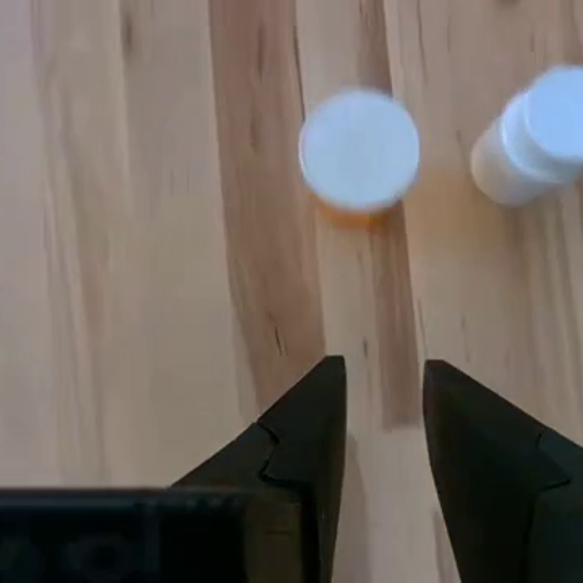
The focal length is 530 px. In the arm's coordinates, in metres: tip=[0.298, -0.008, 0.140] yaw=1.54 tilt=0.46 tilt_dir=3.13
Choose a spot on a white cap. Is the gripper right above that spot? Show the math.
White cap: at (360, 136)
Where the gripper would land: (369, 368)
Gap right in the image: about -0.006 m
Gap up in the image: about 0.086 m
Image right, in the arm's axes = (cos(yaw), sin(yaw)) = (cos(1.54), sin(1.54)) = (0.031, 1.000)
Image up, in the arm's axes = (-sin(yaw), cos(yaw)) = (-1.000, 0.031)
Move = gap right * image right + gap up * image up = -0.006 * (0.031, 1.000) + 0.086 * (-1.000, 0.031) = (-0.086, -0.003) m
Target = tip + move = (0.298, -0.008) + (-0.086, -0.003) = (0.212, -0.011) m
Distance to move = sqrt((-0.086)^2 + (-0.003)^2) = 0.086 m
Lined up (within 0.02 m)? 0.086 >= 0.02, so no
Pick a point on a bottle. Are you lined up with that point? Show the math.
Bottle: at (554, 131)
Where the gripper would land: (369, 368)
Gap right in the image: about 0.065 m
Gap up in the image: about 0.087 m
Image right, in the arm's axes = (cos(yaw), sin(yaw)) = (cos(1.54), sin(1.54)) = (0.031, 1.000)
Image up, in the arm's axes = (-sin(yaw), cos(yaw)) = (-1.000, 0.031)
Move = gap right * image right + gap up * image up = 0.065 * (0.031, 1.000) + 0.087 * (-1.000, 0.031) = (-0.085, 0.068) m
Target = tip + move = (0.298, -0.008) + (-0.085, 0.068) = (0.213, 0.060) m
Distance to move = sqrt((-0.085)^2 + 0.068^2) = 0.109 m
Lined up (within 0.02 m)? 0.109 >= 0.02, so no
